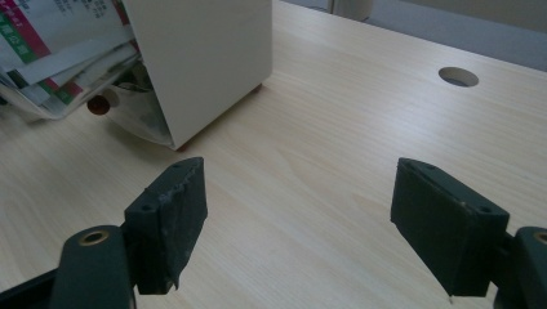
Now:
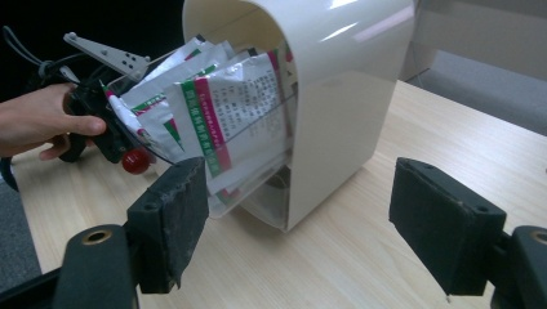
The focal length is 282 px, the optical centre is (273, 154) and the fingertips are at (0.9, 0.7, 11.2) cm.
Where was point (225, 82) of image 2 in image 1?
out of view
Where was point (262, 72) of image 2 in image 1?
out of view
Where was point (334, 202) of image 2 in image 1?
[233, 120]
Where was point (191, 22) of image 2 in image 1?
out of view
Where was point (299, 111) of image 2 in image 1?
out of view
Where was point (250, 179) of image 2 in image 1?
[89, 72]
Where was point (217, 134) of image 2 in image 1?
[8, 4]
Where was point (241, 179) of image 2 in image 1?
[72, 68]
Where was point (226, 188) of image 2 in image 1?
[51, 78]
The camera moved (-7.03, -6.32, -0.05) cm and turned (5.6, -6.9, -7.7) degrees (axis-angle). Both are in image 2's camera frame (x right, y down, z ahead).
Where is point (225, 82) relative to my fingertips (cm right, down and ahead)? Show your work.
In image 1: out of view, so can't triangulate
Estimated depth ≈ 14.9 cm
Right of the camera = (x - centre x) * depth / focal length = (225 - 273) * 14.9 / 282 = -2.5 cm
Down from the camera = (y - centre y) * depth / focal length = (82 - 154) * 14.9 / 282 = -3.8 cm
From the fingertips = (right, down, depth) - fingertips = (-2.5, -3.8, 14.9) - (0.9, 0.7, 11.2) = (-3.4, -4.5, 3.7) cm
Would the fingertips close on that exact spot? no
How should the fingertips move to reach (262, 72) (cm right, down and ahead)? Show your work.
In image 1: out of view, so can't triangulate
Estimated depth ≈ 16.3 cm
Right of the camera = (x - centre x) * depth / focal length = (262 - 273) * 16.3 / 282 = -0.6 cm
Down from the camera = (y - centre y) * depth / focal length = (72 - 154) * 16.3 / 282 = -4.7 cm
From the fingertips = (right, down, depth) - fingertips = (-0.6, -4.7, 16.3) - (0.9, 0.7, 11.2) = (-1.5, -5.4, 5.1) cm
Would the fingertips close on that exact spot? no
